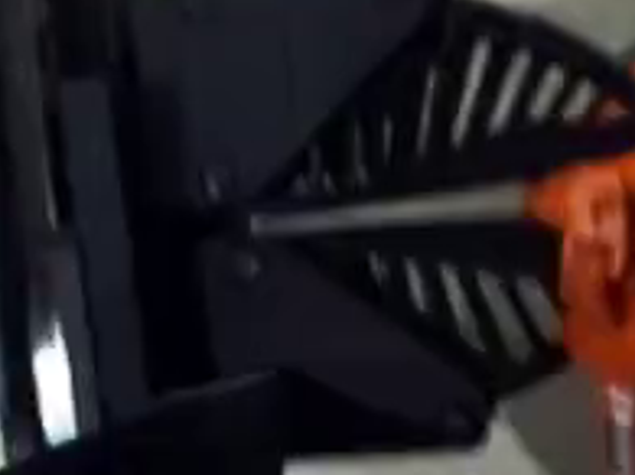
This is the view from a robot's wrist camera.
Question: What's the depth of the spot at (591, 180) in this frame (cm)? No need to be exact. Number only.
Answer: 20

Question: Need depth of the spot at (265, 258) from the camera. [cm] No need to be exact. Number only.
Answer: 21

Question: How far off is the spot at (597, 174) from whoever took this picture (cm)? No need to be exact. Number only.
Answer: 20

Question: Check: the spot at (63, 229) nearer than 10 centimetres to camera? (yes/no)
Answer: No

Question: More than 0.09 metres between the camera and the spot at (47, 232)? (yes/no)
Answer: Yes

